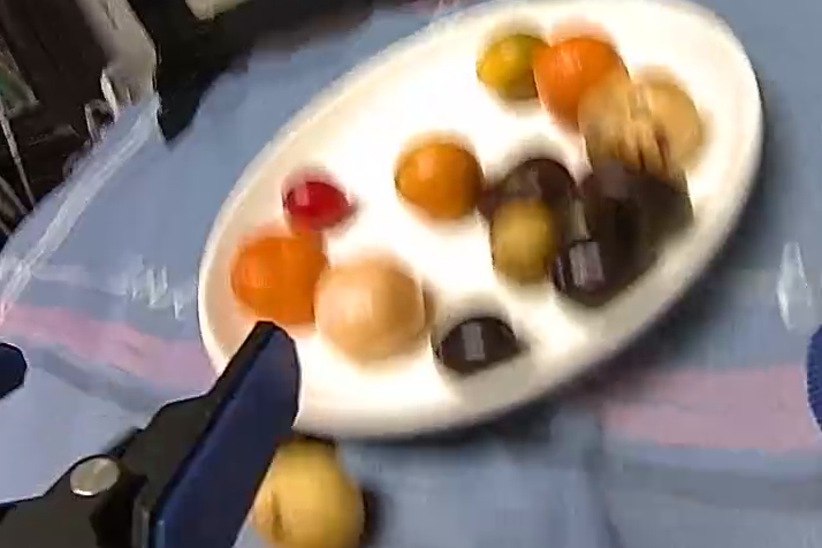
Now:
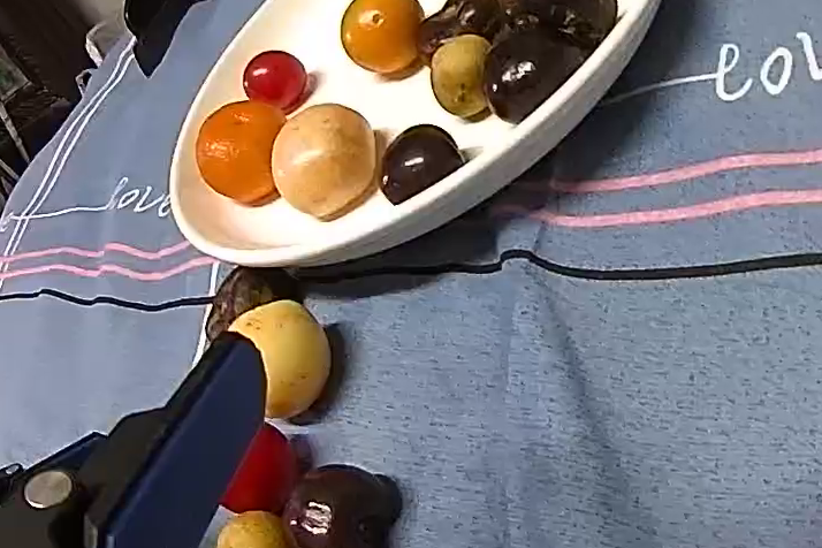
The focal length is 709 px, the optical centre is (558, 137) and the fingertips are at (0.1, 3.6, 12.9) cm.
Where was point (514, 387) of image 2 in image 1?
out of view
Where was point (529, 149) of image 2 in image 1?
[590, 351]
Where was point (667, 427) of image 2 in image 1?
out of view
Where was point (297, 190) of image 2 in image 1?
[338, 336]
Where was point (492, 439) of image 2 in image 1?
out of view
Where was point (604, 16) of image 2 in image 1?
[678, 218]
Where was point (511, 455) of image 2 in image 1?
out of view
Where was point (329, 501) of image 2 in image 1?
out of view
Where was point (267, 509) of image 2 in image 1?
out of view
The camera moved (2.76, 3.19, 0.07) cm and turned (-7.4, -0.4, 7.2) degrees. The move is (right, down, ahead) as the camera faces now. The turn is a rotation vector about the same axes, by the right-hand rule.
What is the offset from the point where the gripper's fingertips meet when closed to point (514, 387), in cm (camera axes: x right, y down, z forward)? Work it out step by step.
In image 1: out of view, so can't triangulate
Depth ≈ 17.3 cm
Right of the camera ≈ -1.1 cm
Down from the camera ≈ 6.4 cm
Offset = (right, down, depth) - fingertips = (-1.1, 6.4, 17.3) - (0.1, 3.6, 12.9) = (-1.2, 2.8, 4.4) cm
Between the fingers? no
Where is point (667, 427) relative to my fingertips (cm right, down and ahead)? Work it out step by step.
In image 1: out of view, so can't triangulate
Depth ≈ 15.4 cm
Right of the camera ≈ 2.5 cm
Down from the camera ≈ 6.8 cm
Offset = (right, down, depth) - fingertips = (2.5, 6.8, 15.4) - (0.1, 3.6, 12.9) = (2.4, 3.2, 2.5) cm
Between the fingers? no
